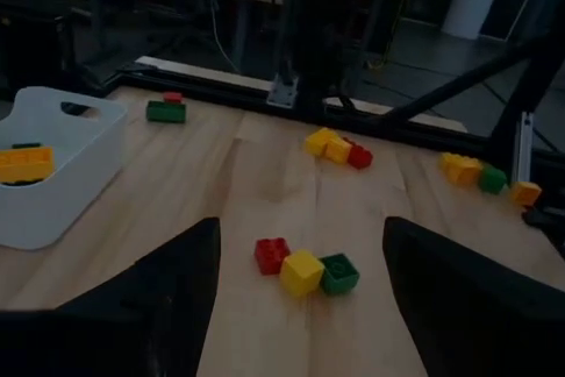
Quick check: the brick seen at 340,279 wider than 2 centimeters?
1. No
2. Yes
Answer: 2
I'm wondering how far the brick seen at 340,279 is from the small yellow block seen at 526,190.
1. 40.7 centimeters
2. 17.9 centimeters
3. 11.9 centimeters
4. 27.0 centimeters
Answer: 1
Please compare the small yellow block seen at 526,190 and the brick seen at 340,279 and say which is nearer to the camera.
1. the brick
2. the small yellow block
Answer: 1
